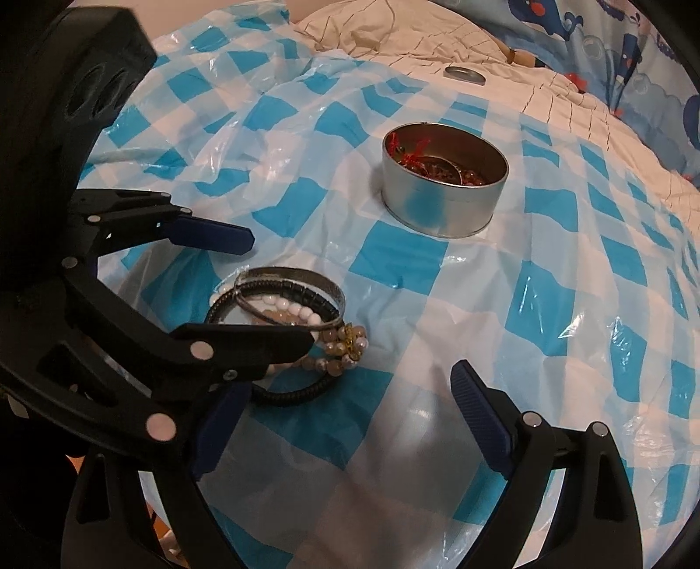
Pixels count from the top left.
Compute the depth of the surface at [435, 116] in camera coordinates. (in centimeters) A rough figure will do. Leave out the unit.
28
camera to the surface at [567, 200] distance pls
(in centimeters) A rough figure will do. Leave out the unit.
17
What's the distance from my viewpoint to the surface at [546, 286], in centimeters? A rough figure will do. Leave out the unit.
15
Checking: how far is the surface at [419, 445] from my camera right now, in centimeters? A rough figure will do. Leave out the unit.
10
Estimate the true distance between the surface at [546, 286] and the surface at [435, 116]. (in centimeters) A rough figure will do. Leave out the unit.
26
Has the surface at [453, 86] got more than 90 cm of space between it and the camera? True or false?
false
